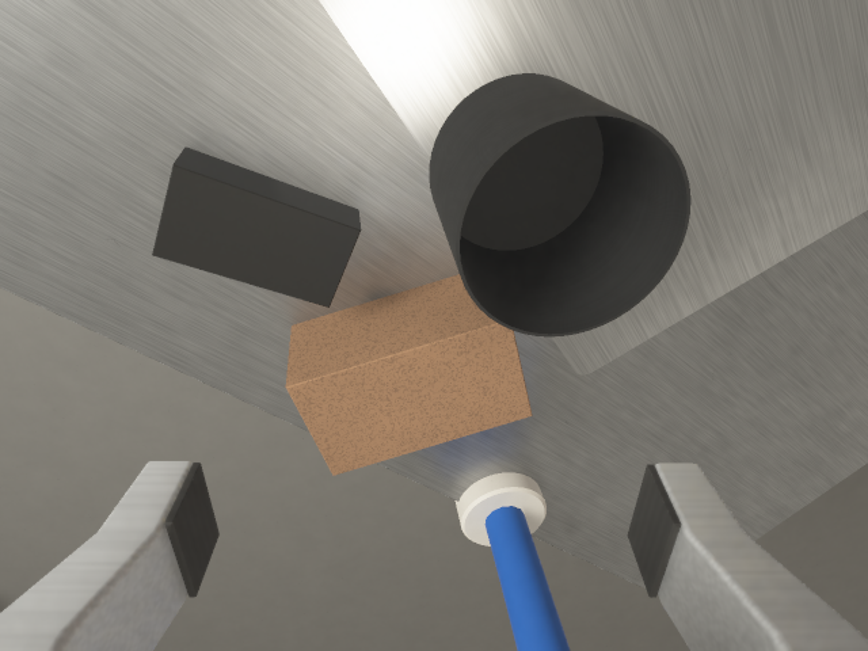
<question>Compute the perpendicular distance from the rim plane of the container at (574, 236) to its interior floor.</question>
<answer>Roughly 11 centimetres</answer>
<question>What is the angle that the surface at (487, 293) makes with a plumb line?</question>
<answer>Roughly 1 deg</answer>
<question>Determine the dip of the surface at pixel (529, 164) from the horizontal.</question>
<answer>Roughly 0 deg</answer>
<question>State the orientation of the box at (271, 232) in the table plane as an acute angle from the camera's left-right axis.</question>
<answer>Roughly 25 deg</answer>
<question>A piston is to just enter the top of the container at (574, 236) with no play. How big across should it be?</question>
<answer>Roughly 13 centimetres</answer>
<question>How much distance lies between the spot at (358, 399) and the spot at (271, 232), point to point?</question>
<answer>Roughly 13 centimetres</answer>
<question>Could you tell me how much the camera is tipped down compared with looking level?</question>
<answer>Roughly 56 deg</answer>
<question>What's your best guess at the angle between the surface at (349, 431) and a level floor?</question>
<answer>Roughly 0 deg</answer>
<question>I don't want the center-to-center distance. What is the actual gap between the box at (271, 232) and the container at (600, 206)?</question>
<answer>Roughly 5 centimetres</answer>
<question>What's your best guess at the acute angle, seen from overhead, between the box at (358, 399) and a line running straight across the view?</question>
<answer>Roughly 15 deg</answer>
